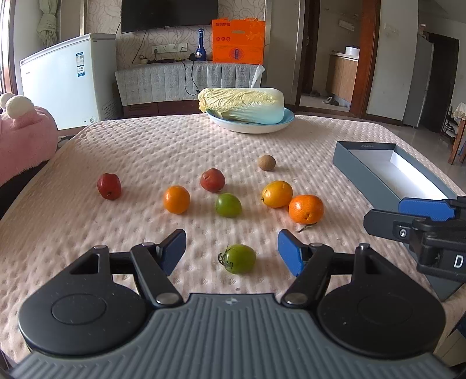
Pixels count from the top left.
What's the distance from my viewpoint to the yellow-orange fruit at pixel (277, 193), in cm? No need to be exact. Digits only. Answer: 25
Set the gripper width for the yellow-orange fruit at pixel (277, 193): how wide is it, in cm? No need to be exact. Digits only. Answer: 4
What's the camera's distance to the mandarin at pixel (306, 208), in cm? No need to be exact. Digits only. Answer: 22
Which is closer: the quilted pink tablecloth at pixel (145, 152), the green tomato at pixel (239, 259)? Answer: green tomato
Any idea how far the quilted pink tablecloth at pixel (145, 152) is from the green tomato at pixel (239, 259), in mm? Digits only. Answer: 278
